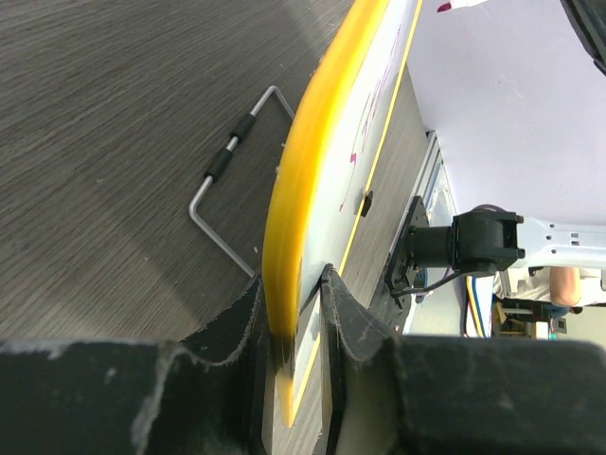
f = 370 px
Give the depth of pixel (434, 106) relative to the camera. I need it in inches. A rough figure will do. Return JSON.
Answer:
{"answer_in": 28}
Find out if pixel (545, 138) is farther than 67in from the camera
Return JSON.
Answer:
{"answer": false}
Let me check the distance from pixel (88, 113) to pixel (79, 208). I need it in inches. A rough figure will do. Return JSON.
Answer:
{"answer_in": 2}
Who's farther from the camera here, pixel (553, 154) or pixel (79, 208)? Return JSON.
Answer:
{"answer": "pixel (553, 154)"}
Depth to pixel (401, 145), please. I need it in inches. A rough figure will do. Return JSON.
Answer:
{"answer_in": 23}
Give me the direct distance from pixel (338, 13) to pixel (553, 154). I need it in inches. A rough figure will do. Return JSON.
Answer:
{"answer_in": 20}
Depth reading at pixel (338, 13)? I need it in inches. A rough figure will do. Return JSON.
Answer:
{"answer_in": 17}
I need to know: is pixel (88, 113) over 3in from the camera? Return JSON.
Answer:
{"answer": true}
